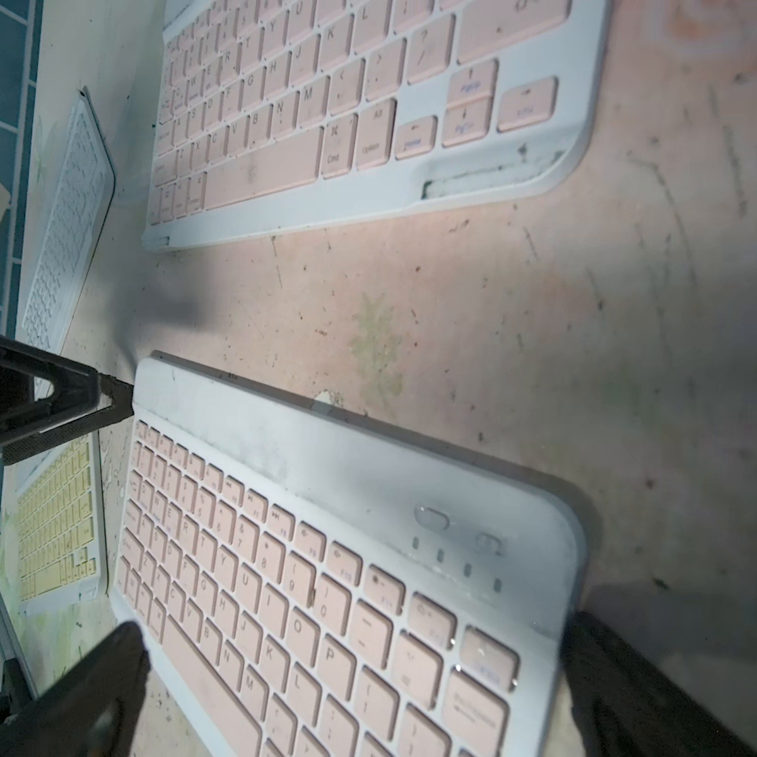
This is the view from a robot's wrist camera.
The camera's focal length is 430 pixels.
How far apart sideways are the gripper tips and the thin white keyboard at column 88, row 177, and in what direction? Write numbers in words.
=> left two hundred twenty millimetres
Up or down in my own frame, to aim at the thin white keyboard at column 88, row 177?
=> up
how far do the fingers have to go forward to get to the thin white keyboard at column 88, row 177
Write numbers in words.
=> three hundred thirty-three millimetres
